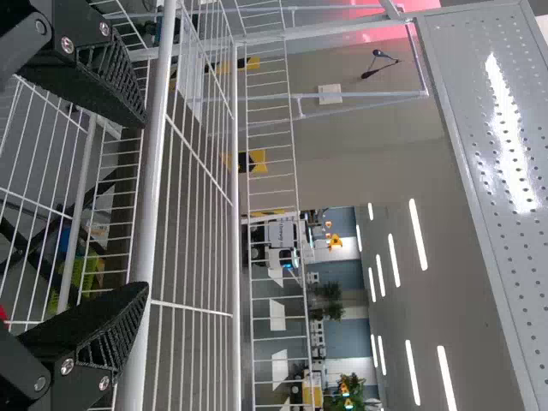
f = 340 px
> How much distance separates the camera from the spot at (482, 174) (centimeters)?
49.9
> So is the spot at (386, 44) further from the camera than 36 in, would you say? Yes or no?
Yes
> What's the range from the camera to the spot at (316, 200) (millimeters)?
2208
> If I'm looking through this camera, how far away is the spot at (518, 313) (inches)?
16.7
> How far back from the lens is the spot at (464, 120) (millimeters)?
531
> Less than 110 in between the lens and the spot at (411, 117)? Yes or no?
Yes
